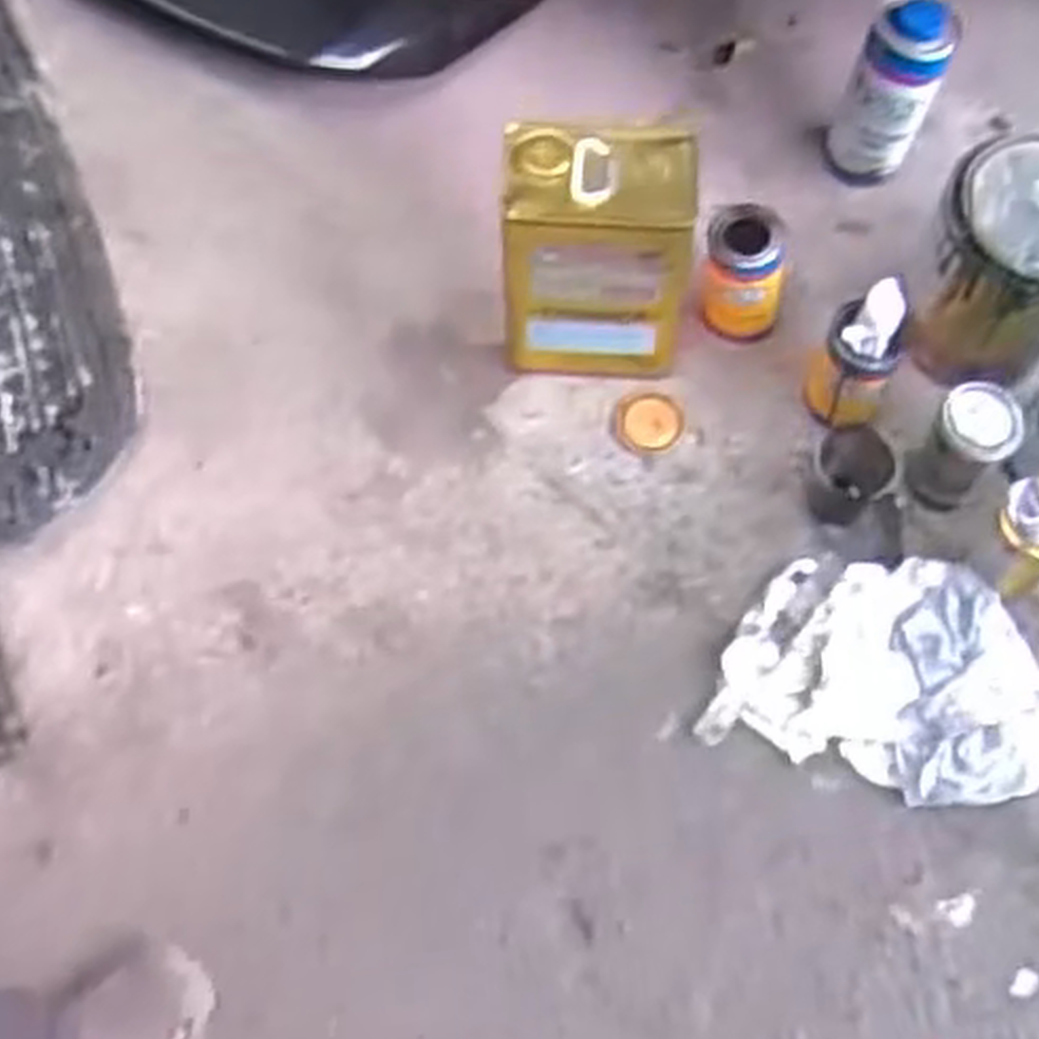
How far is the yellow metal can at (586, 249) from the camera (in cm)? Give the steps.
Opposite edges: (599, 126), (599, 375)
True span ≈ 22.9 cm
Span in pixels = 375 - 126 = 249 px
Focal length ≈ 1330 px
Depth = focal length × true span / span in pixels = 1330 × 22.9 / 249 = 122.3 cm
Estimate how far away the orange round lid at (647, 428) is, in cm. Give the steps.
Opposite edges: (611, 424), (684, 424)
True span ≈ 7.0 cm
Span in pixels = 684 - 611 = 73 px
Depth = focal length × true span / span in pixels = 1330 × 7.0 / 73 = 127.5 cm
